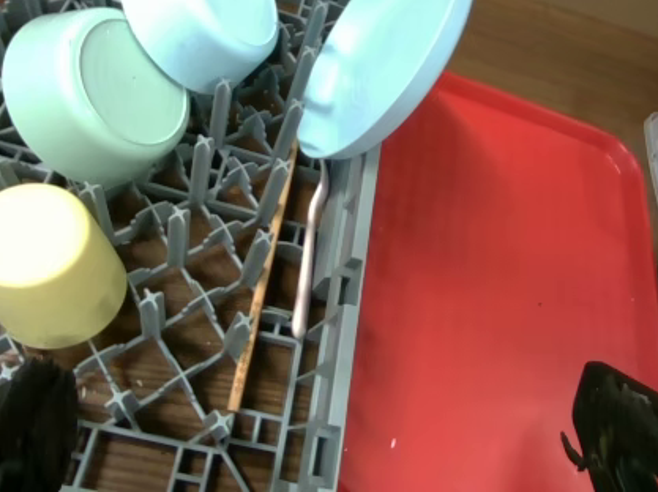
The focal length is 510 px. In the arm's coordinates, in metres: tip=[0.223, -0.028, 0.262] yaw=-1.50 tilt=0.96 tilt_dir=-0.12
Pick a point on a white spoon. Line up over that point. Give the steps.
White spoon: pixel (305, 278)
Where the gripper would land: (216, 447)
Gap right in the picture: about 0.052 m
Gap up in the picture: about 0.112 m
Picture right, in the arm's axes = (cos(yaw), sin(yaw)) = (cos(-1.50), sin(-1.50)) = (0.071, -0.997)
Picture up, in the arm's axes = (-sin(yaw), cos(yaw)) = (0.997, 0.071)
Move = gap right * picture right + gap up * picture up = 0.052 * (0.071, -0.997) + 0.112 * (0.997, 0.071) = (0.115, -0.044) m
Goal = tip + move = (0.223, -0.028) + (0.115, -0.044) = (0.338, -0.072) m
Distance to move = sqrt(0.115^2 + (-0.044)^2) = 0.123 m
Lined up already (within 0.02 m)? 0.123 >= 0.02, so no
